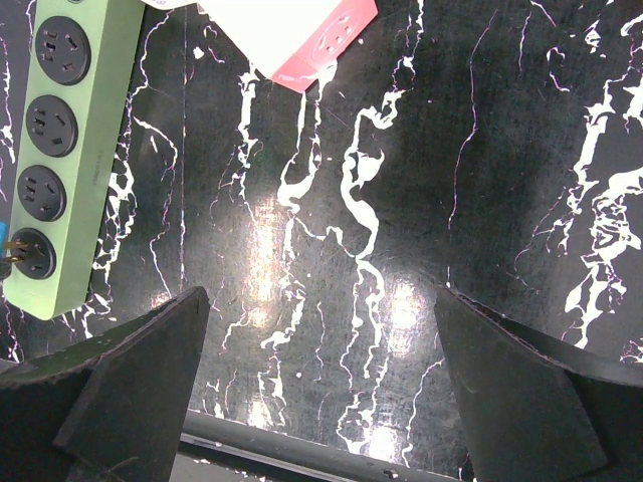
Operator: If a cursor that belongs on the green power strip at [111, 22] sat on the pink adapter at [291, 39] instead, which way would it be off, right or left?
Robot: Right
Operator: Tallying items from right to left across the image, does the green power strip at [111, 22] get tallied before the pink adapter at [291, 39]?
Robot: No
